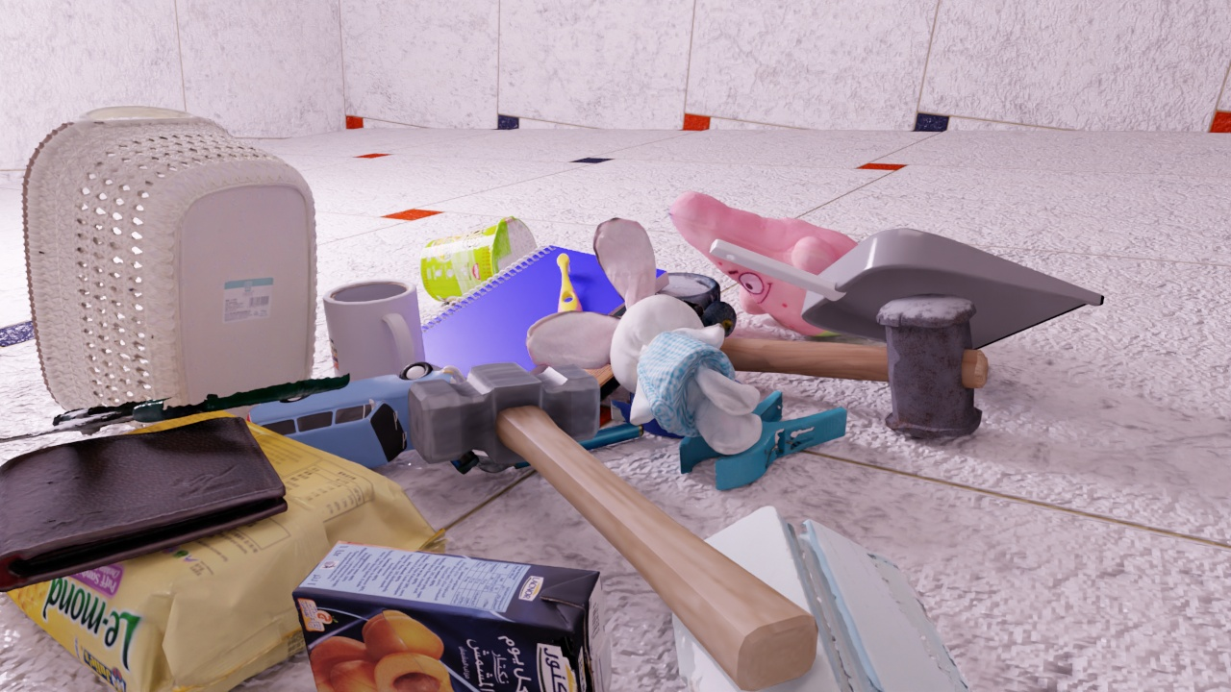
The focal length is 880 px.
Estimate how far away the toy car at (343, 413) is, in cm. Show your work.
Endpoints: (256, 425), (459, 372)
Real span ≈ 14.4 cm
Span in pixels = sqrt((459 - 256)^2 + (425 - 372)^2) = 210 px
Depth = focal length * real span / span in pixels = 880 * 14.4 / 210 = 60.3 cm
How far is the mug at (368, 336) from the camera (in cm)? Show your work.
Endpoints: (327, 330), (422, 330)
Real span ≈ 7.7 cm
Span in pixels = 422 - 327 = 95 px
Depth = focal length * real span / span in pixels = 880 * 7.7 / 95 = 71.3 cm
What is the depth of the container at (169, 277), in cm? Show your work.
Endpoints: (169, 108), (169, 407)
Real span ≈ 22.9 cm
Span in pixels = 407 - 108 = 299 px
Depth = focal length * real span / span in pixels = 880 * 22.9 / 299 = 67.4 cm
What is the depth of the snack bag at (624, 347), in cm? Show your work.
Endpoints: (531, 357), (702, 325)
Real span ≈ 14.2 cm
Span in pixels = sqrt((702 - 531)^2 + (357 - 325)^2) = 174 px
Depth = focal length * real span / span in pixels = 880 * 14.2 / 174 = 71.8 cm
